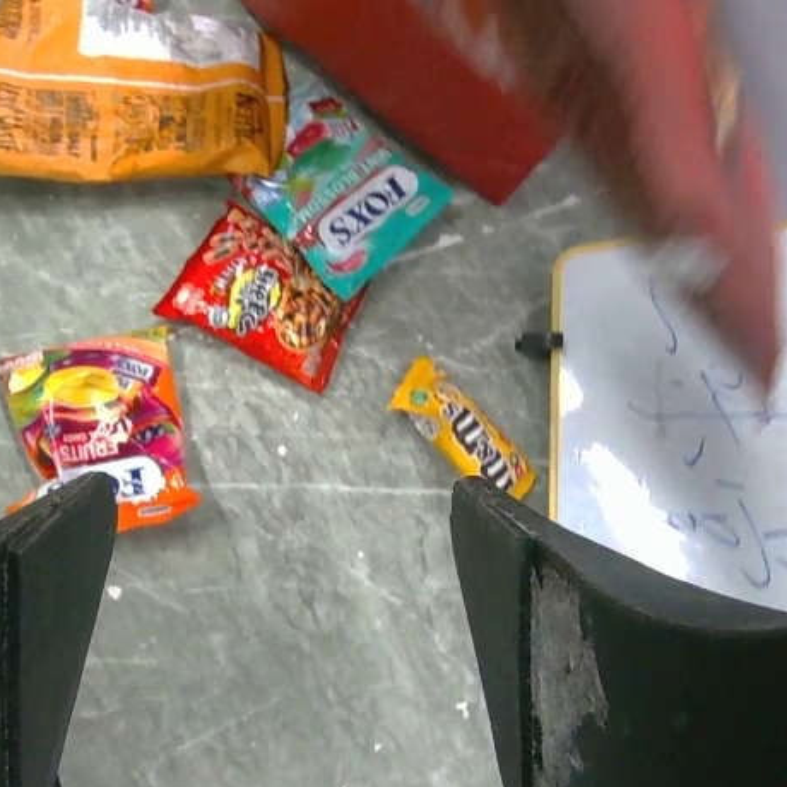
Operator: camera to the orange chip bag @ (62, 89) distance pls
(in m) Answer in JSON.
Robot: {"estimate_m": 0.53}
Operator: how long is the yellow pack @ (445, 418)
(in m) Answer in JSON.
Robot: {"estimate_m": 0.13}
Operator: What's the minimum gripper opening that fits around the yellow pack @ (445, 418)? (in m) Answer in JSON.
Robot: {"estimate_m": 0.04}
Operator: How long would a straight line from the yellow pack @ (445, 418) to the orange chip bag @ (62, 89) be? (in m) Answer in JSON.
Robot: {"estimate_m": 0.40}
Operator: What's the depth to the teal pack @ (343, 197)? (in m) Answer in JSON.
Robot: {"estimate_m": 0.53}
